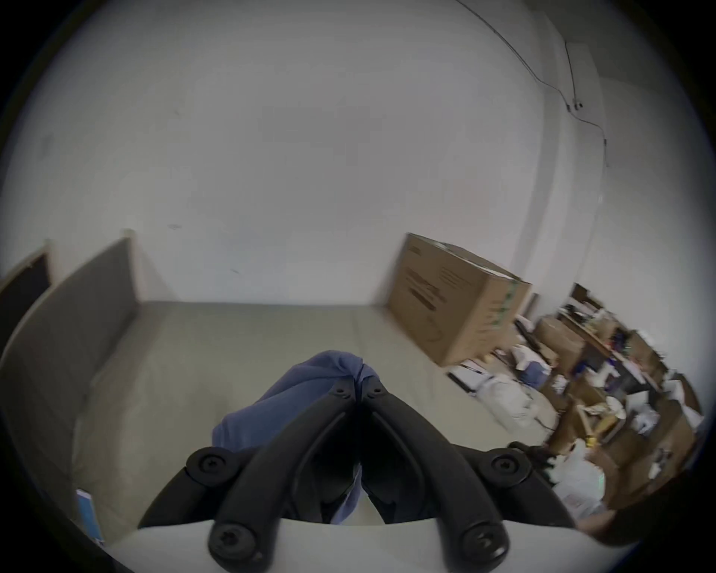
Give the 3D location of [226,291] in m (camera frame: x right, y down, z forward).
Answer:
(-0.668, 0.019, 0.939)

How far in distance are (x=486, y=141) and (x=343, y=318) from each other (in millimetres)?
1608

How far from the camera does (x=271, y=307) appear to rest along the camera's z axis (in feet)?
3.45

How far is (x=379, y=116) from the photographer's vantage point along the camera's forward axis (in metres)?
0.84

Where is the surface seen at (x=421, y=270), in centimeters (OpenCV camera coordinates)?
(33.9, -9.2, 109.7)

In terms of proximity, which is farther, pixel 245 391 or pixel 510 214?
pixel 510 214

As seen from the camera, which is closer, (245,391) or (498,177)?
(245,391)

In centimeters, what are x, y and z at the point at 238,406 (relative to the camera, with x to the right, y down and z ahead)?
(-36.4, 36.1, 51.4)

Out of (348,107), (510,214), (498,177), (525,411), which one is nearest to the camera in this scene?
(525,411)

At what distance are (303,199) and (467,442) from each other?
3.970 ft

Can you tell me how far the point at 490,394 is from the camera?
71.5 cm

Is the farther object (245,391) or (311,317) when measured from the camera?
(311,317)

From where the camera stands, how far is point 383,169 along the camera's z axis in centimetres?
98.5

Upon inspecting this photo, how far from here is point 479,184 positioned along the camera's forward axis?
1.28m

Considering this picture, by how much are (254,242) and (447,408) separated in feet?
3.62

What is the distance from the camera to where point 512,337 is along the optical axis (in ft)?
4.27

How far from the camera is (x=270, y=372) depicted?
68.1 cm

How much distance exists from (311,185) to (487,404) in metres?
1.26

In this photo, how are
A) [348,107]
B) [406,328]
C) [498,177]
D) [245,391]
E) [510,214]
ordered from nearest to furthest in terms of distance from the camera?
1. [245,391]
2. [348,107]
3. [406,328]
4. [498,177]
5. [510,214]

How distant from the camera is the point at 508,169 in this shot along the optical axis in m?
1.33

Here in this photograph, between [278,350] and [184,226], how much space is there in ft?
2.32

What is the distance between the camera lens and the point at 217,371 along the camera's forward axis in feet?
1.96

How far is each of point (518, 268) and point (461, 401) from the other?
2035 mm
